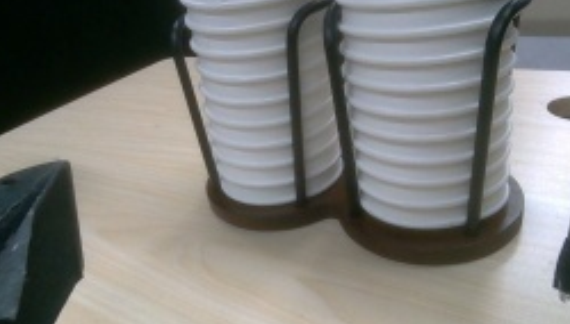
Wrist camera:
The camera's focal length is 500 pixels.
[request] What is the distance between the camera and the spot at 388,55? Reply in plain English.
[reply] Along the camera's viewing axis, the spot at 388,55 is 22.2 cm out.
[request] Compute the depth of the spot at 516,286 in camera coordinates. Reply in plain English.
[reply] The distance between the lens and the spot at 516,286 is 24.0 cm.
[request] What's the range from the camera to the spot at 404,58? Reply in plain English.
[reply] Relative to the camera, the spot at 404,58 sits at a depth of 21.9 cm.
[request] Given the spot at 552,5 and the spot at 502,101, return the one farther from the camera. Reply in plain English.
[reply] In this photo, of the spot at 552,5 and the spot at 502,101, the more distant one is the spot at 552,5.
